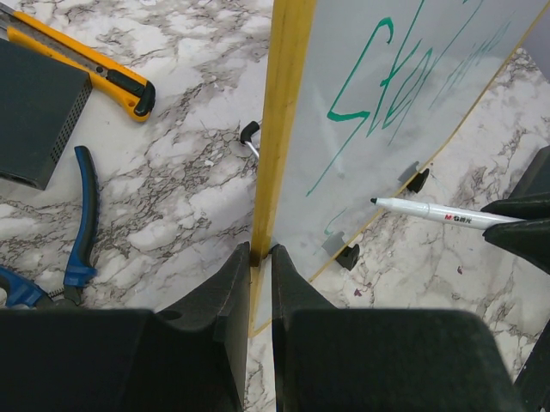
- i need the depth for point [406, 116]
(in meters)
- 0.170 meters
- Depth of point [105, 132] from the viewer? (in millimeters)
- 287 millimeters
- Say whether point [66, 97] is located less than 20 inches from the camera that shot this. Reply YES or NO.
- YES
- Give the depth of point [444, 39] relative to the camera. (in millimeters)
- 134 millimeters
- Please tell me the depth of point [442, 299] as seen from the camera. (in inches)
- 15.0 inches
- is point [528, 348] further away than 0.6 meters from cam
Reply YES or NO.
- NO
